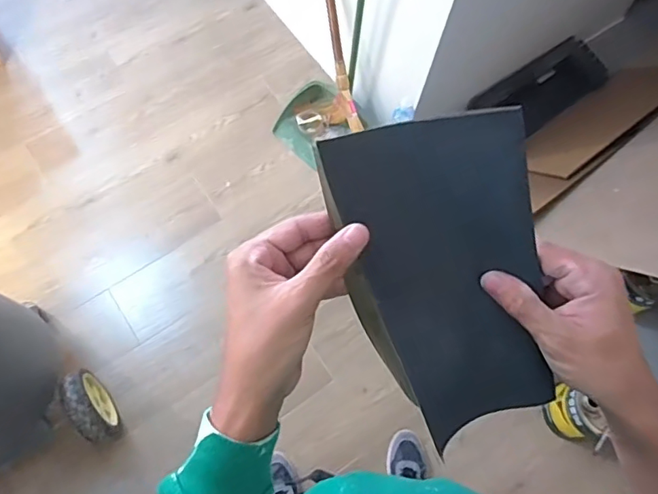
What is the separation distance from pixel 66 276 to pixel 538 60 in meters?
1.64

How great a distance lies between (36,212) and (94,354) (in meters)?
0.49

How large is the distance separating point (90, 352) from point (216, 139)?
76.0cm

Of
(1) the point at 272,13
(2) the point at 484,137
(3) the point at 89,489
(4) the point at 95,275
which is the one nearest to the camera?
(2) the point at 484,137

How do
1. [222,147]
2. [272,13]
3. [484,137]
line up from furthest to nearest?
1. [272,13]
2. [222,147]
3. [484,137]

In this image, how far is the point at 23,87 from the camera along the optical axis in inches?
70.29

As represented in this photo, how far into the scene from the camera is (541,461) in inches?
56.05

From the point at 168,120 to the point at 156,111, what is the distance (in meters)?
0.06

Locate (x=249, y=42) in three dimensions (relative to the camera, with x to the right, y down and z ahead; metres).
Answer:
(-0.288, -0.735, 1.879)

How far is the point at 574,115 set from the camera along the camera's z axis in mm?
1836

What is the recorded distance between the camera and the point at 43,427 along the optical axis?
4.306 ft

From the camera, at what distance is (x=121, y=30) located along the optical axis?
6.214 ft

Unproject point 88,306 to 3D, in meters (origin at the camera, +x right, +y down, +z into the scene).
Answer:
(-0.704, 0.173, 1.516)

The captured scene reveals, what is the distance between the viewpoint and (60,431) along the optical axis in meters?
1.34

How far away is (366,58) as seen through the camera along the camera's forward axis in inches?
59.66

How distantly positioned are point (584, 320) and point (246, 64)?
1711 mm

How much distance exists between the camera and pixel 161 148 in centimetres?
171.9

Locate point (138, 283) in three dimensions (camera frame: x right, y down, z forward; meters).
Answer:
(-0.573, 0.109, 1.561)

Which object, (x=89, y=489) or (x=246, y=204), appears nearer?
(x=89, y=489)

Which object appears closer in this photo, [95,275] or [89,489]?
[89,489]

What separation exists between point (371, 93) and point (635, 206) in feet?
2.71

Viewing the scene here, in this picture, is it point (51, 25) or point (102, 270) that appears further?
point (51, 25)

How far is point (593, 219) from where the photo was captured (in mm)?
1359
